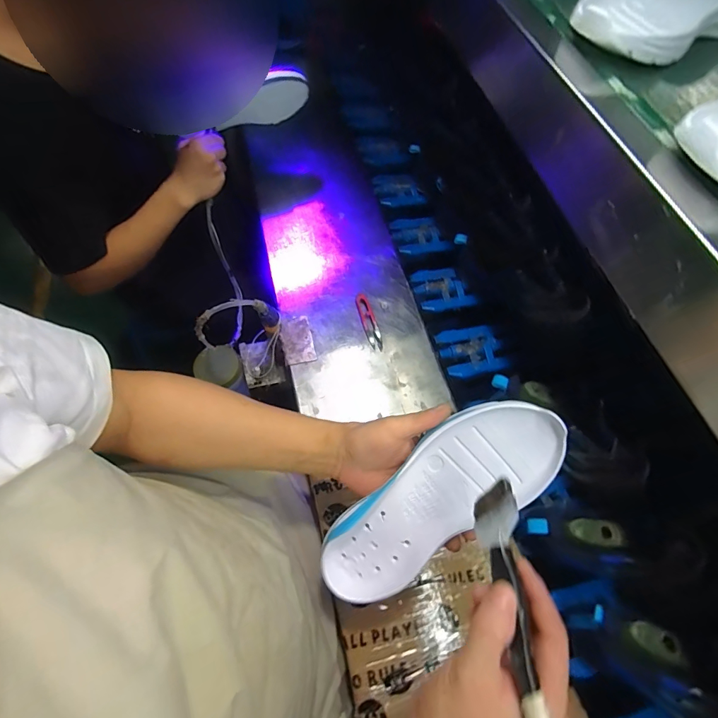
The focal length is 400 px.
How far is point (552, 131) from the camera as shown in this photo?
32.67 inches

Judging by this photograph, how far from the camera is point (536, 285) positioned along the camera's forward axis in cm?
73.4

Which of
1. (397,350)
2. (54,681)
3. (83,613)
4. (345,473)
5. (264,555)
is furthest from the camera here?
(397,350)

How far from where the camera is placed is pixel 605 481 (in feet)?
1.92

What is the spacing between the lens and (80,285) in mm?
638

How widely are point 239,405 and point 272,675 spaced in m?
0.23

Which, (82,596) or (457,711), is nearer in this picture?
(82,596)

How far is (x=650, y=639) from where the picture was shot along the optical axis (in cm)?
42.4

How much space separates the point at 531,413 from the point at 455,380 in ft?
1.06

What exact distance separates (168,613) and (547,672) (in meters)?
0.23

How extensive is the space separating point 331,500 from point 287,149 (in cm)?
64.7

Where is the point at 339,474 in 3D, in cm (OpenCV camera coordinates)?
(-2.0, 12.0, 41.1)

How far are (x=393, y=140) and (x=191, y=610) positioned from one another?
966 millimetres

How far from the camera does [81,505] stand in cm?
21.7

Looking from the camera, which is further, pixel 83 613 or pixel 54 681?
pixel 83 613

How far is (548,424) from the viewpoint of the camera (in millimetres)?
347

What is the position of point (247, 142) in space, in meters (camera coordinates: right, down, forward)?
(-0.204, -0.398, 0.727)

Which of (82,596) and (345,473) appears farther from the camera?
(345,473)

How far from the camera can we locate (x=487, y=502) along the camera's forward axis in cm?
31.3

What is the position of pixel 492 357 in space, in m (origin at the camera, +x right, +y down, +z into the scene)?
(0.236, -0.002, 0.698)

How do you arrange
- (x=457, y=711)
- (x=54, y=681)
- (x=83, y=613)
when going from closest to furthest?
(x=54, y=681)
(x=83, y=613)
(x=457, y=711)

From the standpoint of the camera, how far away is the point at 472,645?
251 mm

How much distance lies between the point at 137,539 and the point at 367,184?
2.687ft
